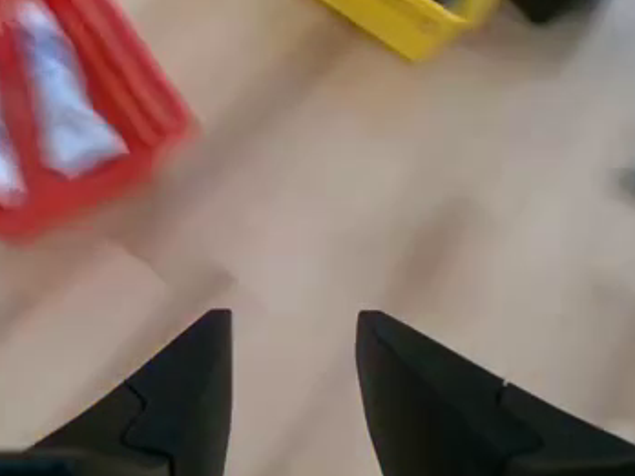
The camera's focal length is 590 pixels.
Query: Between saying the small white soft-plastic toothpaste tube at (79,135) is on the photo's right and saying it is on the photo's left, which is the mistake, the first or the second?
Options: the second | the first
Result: the first
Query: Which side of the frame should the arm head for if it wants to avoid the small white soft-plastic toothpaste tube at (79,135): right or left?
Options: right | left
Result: right
